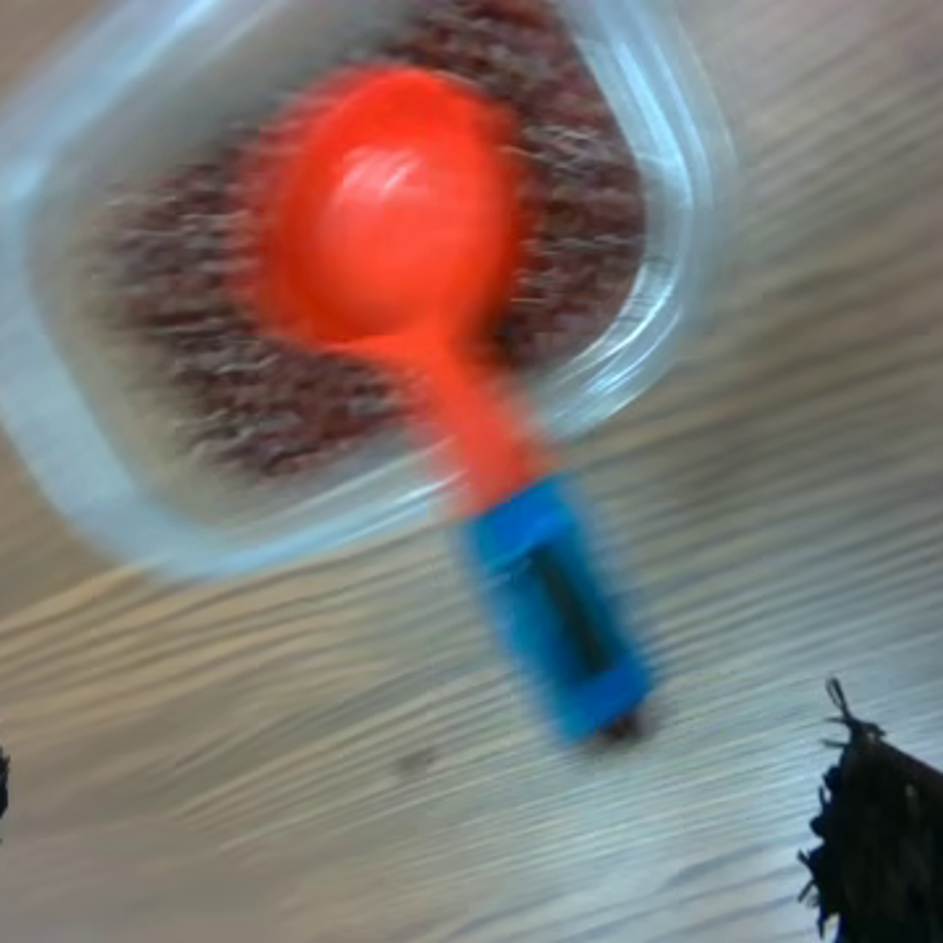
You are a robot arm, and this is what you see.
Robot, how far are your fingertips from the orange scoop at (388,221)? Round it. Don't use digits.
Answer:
thirteen centimetres
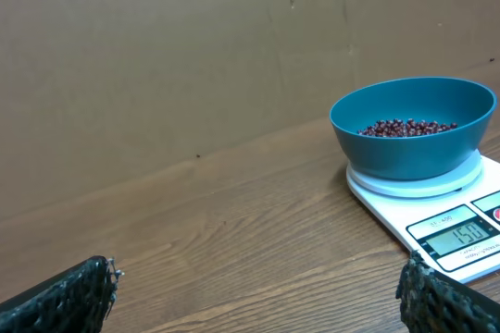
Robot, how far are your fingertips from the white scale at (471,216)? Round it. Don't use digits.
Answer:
twenty-seven centimetres
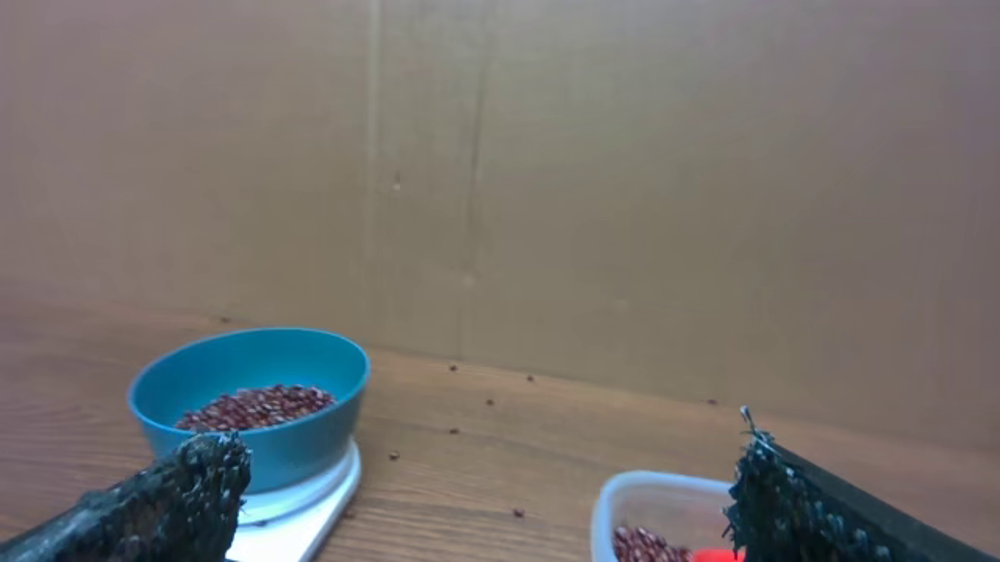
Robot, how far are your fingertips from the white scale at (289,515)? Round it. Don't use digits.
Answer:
thirty-three centimetres
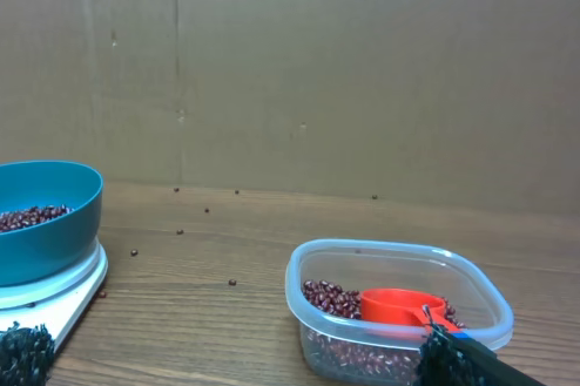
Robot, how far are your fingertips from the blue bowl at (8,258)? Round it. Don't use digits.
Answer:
twenty-eight centimetres
